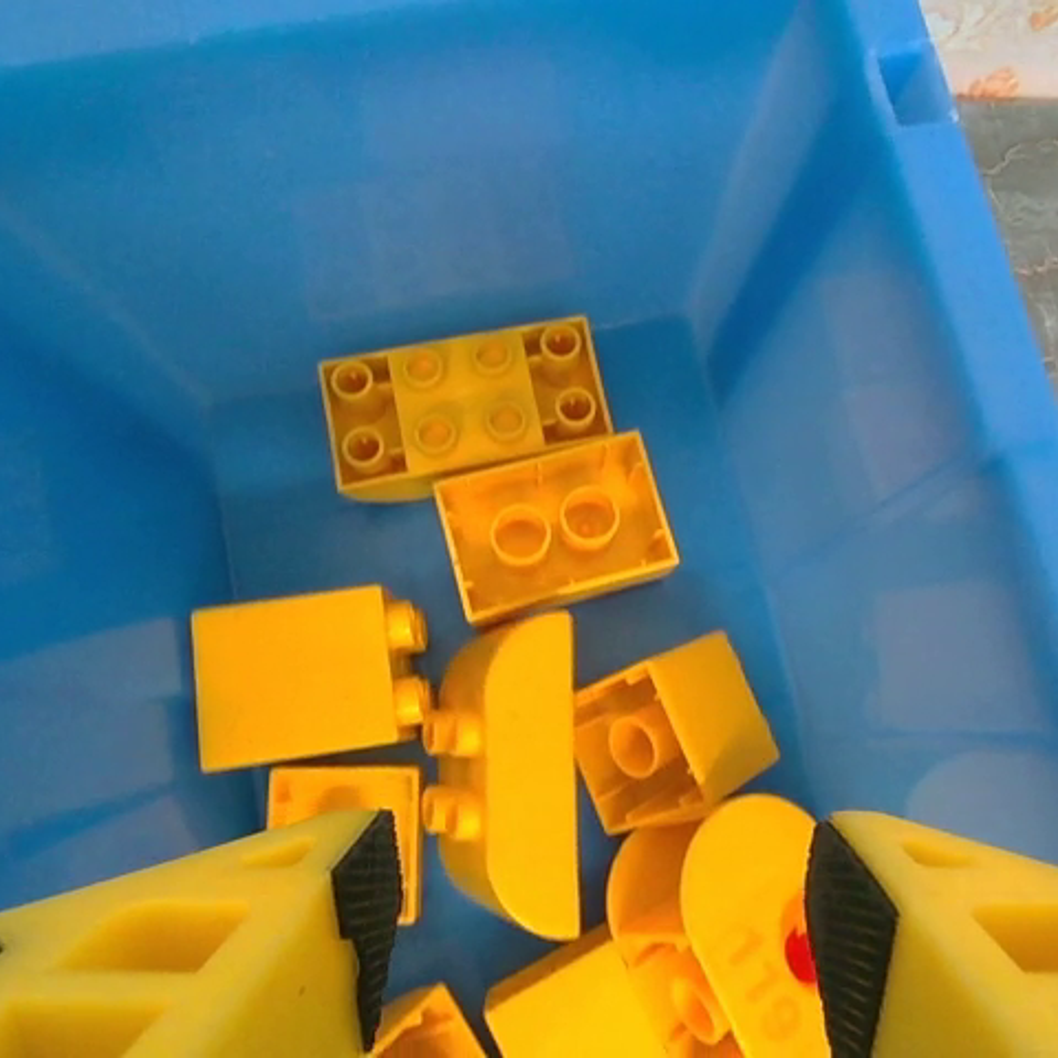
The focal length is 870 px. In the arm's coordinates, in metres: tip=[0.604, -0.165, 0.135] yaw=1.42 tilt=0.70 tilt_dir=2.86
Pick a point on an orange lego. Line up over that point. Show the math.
Orange lego: at (563, 527)
Spot straight below the gripper: (565, 804)
Error right in the image ~ -0.001 m
Error up in the image ~ 0.058 m
Image right, in the arm's axes = (cos(yaw), sin(yaw)) = (cos(1.42), sin(1.42)) = (0.150, 0.989)
Image up, in the arm's axes = (-sin(yaw), cos(yaw)) = (-0.989, 0.150)
Move = error right * image right + error up * image up = -0.001 * (0.150, 0.989) + 0.058 * (-0.989, 0.150) = (-0.058, 0.008) m
Target = tip + move = (0.604, -0.165) + (-0.058, 0.008) = (0.546, -0.157) m
Distance to move = sqrt((-0.058)**2 + 0.008**2) = 0.059 m
Lined up to begin with (within 0.02 m)? 0.059 >= 0.02, so no
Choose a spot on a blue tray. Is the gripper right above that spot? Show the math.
Blue tray: at (170, 203)
Spot straight below the gripper: (565, 804)
Error right in the image ~ -0.067 m
Error up in the image ~ 0.098 m
Image right, in the arm's axes = (cos(yaw), sin(yaw)) = (cos(1.42), sin(1.42)) = (0.150, 0.989)
Image up, in the arm's axes = (-sin(yaw), cos(yaw)) = (-0.989, 0.150)
Move = error right * image right + error up * image up = -0.067 * (0.150, 0.989) + 0.098 * (-0.989, 0.150) = (-0.107, -0.052) m
Target = tip + move = (0.604, -0.165) + (-0.107, -0.052) = (0.497, -0.217) m
Distance to move = sqrt((-0.107)**2 + (-0.052)**2) = 0.119 m
Lined up (within 0.02 m)? 0.119 >= 0.02, so no
